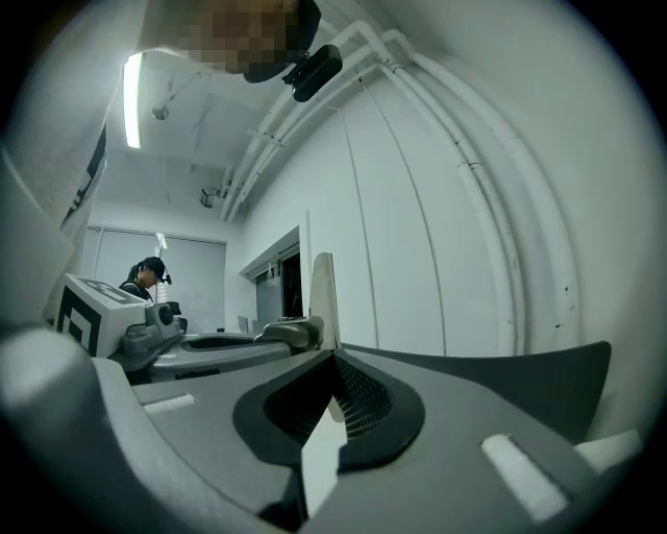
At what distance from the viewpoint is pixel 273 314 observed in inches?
81.46

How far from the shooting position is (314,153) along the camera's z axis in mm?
1178

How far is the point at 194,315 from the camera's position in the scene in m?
2.01

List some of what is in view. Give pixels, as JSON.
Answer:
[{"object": "person", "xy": [146, 276]}]

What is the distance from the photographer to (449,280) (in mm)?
490

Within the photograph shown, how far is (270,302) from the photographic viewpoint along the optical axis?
7.072ft

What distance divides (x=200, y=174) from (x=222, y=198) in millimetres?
773

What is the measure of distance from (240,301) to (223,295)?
315mm

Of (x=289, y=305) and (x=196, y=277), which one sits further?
(x=196, y=277)

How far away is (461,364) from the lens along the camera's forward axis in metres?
0.25

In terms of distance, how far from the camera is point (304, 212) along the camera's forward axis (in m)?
1.16

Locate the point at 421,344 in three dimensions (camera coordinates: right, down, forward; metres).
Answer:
(0.342, 0.311, 0.541)

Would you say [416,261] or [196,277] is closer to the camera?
[416,261]

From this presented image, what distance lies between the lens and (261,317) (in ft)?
8.07

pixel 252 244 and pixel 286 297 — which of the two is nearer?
pixel 286 297

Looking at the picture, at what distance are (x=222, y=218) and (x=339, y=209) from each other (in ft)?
8.93

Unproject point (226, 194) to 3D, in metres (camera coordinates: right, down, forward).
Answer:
(-1.882, -1.245, 2.271)

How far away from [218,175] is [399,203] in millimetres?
3428
